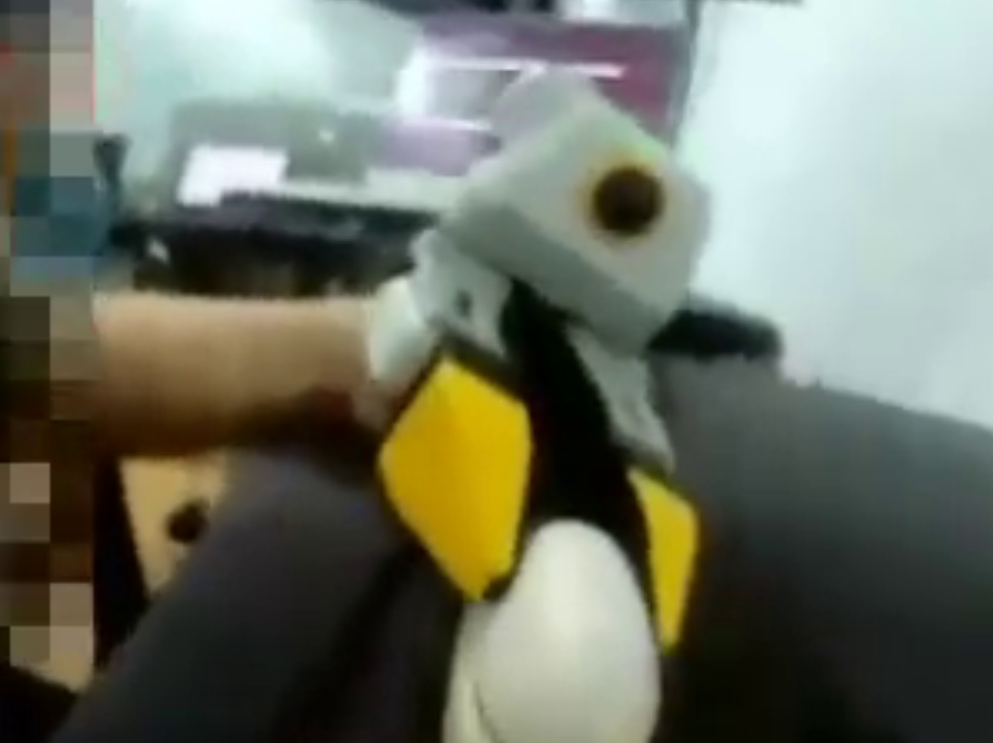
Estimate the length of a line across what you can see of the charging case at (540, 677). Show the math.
Actual size ~ 3.5 cm
Edge pixels: (451, 663), (662, 698)
Size in pixels = sqrt((662 - 451)**2 + (698 - 663)**2) = 214 px
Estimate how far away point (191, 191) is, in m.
2.332
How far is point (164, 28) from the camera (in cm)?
211.8
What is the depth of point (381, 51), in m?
2.289
